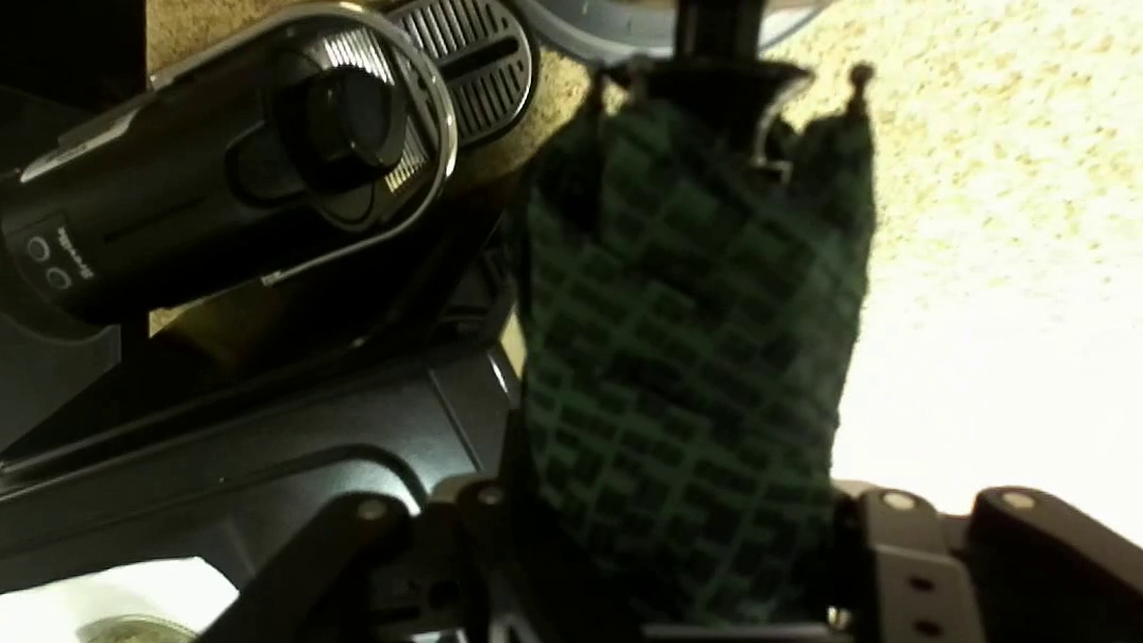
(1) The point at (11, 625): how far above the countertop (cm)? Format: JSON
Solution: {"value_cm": 31.8}
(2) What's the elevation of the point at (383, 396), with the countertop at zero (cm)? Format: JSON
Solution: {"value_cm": 30.6}
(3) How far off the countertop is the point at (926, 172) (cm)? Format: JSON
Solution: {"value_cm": 0.0}
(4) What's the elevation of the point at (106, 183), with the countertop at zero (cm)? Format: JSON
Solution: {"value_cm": 24.1}
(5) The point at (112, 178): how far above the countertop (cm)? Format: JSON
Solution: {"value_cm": 24.0}
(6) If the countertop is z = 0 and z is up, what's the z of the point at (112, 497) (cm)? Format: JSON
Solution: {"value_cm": 30.9}
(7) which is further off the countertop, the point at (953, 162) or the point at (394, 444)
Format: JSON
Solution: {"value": "point at (394, 444)"}
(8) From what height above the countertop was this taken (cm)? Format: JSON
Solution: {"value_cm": 55.1}
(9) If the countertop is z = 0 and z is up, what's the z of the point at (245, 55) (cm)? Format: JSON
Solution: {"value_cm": 20.8}
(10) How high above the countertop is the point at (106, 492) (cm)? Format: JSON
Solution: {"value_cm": 30.9}
